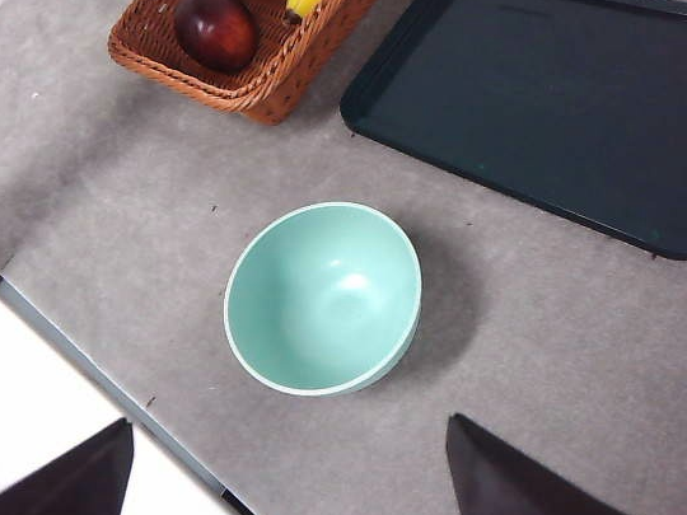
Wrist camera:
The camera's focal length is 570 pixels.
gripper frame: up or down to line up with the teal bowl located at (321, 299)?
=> Down
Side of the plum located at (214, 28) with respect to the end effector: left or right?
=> Left
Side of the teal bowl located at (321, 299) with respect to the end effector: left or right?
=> Right
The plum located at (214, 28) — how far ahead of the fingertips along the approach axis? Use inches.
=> 15.8 in
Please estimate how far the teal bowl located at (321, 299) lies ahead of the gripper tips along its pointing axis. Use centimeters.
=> 24.5 cm
